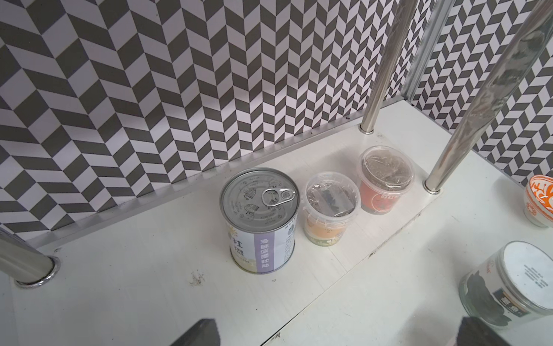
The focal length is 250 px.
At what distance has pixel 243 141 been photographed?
1.564 feet

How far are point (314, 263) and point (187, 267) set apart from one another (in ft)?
0.450

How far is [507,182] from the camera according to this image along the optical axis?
480 mm

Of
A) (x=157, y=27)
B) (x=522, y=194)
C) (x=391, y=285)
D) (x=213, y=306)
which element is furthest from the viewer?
(x=522, y=194)

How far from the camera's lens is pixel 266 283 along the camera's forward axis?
0.909 ft

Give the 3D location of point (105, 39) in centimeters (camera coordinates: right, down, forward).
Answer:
(-16.6, -12.5, 29.8)

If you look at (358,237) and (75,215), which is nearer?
(358,237)

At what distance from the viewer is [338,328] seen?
1.001 ft

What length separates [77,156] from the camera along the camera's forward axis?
1.159 feet

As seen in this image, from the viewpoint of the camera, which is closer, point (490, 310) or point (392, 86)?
point (490, 310)

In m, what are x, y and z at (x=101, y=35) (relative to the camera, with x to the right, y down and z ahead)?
(-0.168, -0.127, 0.295)

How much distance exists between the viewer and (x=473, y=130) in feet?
0.939

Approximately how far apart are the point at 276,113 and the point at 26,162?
319 mm

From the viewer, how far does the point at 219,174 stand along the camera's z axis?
456mm

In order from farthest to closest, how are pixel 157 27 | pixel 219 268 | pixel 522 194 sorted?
pixel 522 194 > pixel 157 27 > pixel 219 268

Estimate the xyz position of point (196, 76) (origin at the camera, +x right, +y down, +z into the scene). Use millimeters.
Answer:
(-100, -118, 366)

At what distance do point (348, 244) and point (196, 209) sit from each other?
0.631 ft

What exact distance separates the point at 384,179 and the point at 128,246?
0.301 metres

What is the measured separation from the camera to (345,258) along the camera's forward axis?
0.972 ft

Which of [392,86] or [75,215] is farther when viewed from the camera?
[392,86]

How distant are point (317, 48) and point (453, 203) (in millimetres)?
376

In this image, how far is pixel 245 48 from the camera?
0.377 meters

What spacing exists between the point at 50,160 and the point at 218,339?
339 mm
